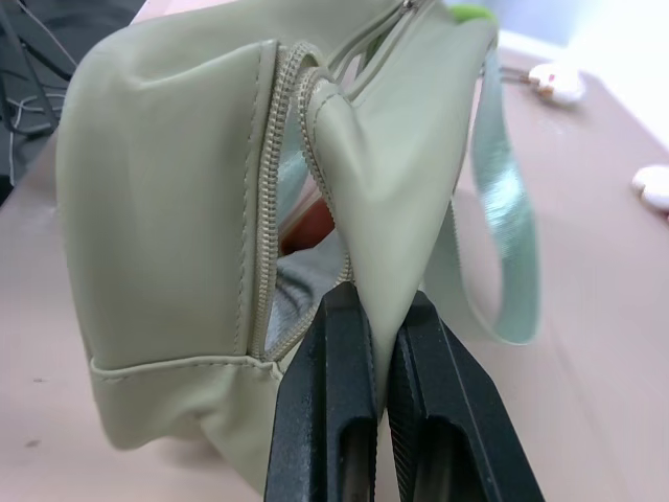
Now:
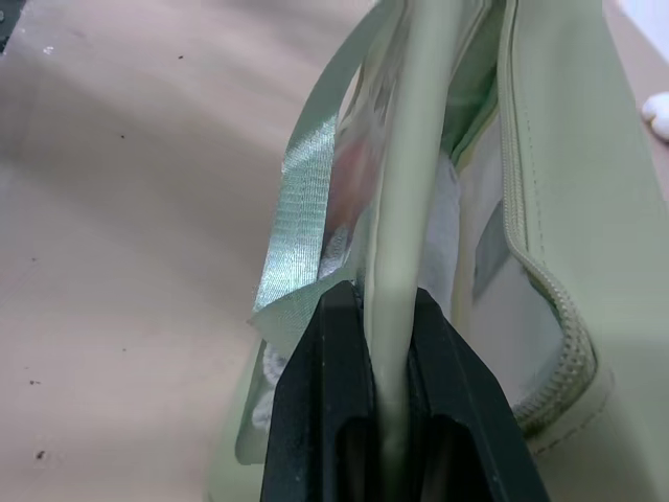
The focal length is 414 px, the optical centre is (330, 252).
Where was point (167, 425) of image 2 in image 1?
hidden
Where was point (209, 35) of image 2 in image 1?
hidden
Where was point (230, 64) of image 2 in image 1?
hidden
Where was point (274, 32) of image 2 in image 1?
hidden
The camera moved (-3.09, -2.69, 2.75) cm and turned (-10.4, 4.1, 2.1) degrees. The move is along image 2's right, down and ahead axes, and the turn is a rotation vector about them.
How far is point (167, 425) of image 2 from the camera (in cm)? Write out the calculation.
Same point in image 1: hidden, so can't triangulate
Depth ≈ 17.2 cm
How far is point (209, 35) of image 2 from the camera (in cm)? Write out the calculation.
Same point in image 1: hidden, so can't triangulate
Depth ≈ 32.7 cm
